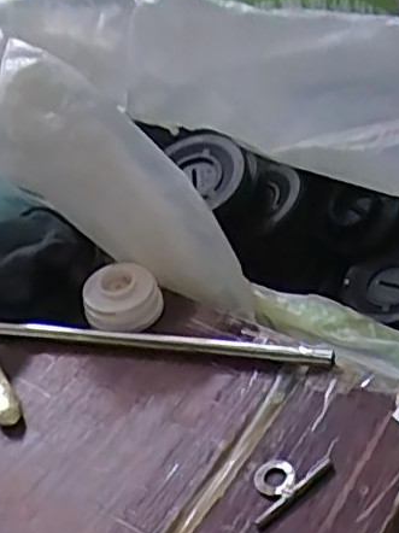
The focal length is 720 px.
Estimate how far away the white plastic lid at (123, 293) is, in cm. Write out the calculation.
Opposite edges: (82, 297), (163, 297)
Real span ≈ 7.1 cm
Apparent span = 163 − 82 = 81 px
Distance from the camera = focal length × real span / apparent span = 720 × 7.1 / 81 = 63.1 cm
